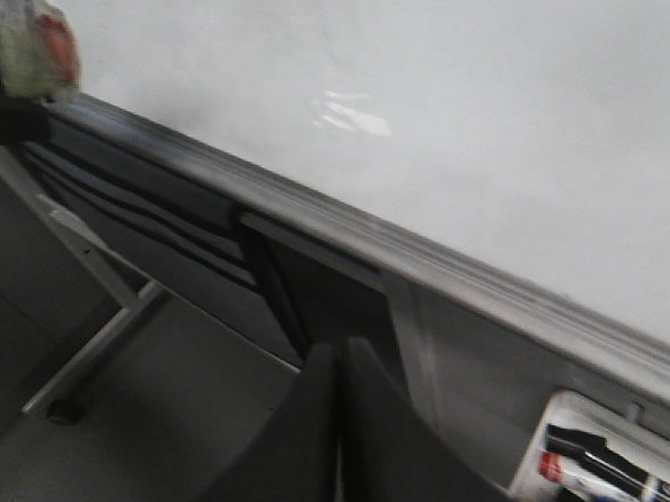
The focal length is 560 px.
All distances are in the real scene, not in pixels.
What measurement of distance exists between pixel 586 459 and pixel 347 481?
0.257 m

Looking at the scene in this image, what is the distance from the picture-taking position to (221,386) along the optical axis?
47.64 inches

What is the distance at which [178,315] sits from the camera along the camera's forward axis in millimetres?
1334

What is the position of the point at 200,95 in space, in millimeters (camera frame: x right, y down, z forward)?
(-69, -80, 289)

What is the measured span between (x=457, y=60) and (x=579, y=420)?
0.224 m

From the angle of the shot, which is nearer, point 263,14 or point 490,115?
point 490,115

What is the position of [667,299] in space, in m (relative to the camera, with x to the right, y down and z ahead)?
(0.108, 0.016, 0.183)

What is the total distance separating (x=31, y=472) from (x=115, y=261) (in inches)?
17.94

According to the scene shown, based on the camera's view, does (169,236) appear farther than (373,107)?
Yes

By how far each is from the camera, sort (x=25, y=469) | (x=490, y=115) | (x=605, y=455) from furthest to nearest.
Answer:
(x=25, y=469) → (x=605, y=455) → (x=490, y=115)

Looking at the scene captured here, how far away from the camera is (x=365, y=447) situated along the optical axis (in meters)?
0.078

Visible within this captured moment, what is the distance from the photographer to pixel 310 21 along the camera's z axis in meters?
0.245

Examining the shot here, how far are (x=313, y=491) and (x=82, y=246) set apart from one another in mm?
1134

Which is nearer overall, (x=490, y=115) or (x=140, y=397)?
(x=490, y=115)

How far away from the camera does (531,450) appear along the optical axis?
1.043 ft

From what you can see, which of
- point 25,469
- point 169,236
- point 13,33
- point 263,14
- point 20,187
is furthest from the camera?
point 25,469

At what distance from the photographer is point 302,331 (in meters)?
0.583

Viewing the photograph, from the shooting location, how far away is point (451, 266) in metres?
0.222

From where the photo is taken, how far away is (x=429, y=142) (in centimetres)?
22.2

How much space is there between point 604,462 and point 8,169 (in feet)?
3.006

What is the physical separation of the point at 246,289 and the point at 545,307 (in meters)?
0.374

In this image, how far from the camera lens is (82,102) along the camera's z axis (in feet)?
1.116

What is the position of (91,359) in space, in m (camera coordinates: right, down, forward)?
(-0.529, 0.235, 1.245)
